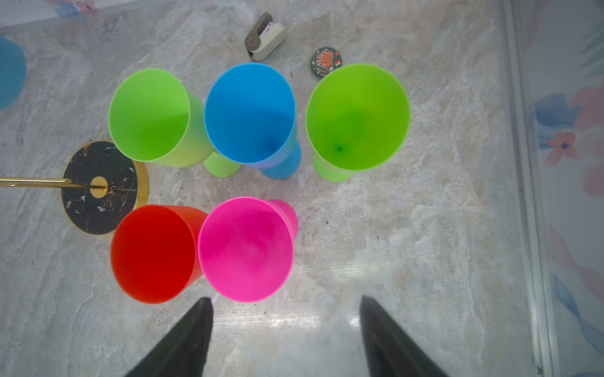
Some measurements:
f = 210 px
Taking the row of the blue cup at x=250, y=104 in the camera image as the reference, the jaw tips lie below it.
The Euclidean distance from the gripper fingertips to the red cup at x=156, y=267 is 18.5 centimetres.
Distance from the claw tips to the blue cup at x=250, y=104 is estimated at 19.0 centimetres.
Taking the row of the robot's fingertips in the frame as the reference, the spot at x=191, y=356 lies below it.
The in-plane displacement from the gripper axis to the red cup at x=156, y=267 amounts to 13.2 centimetres left and 8.0 centimetres down.
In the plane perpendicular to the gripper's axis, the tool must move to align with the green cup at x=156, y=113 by 14.0 centimetres left and 5.2 centimetres up.
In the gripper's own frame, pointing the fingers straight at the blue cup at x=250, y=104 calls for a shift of 3.4 centimetres left and 6.2 centimetres up.
